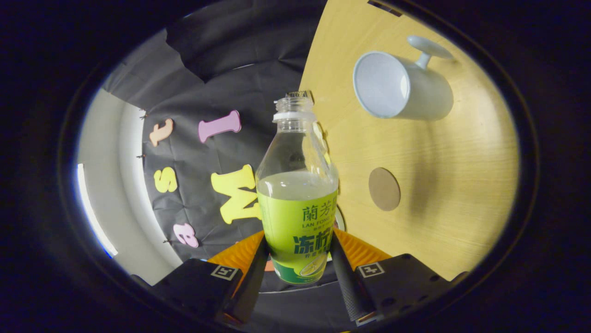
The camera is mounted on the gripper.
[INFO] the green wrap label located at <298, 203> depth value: 8.4 centimeters
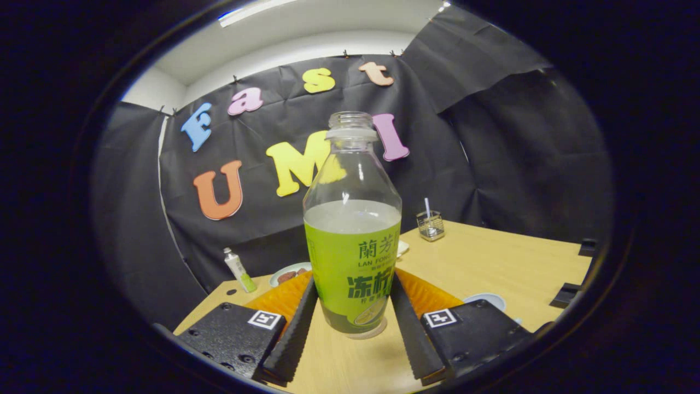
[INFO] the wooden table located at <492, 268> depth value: 27.8 centimeters
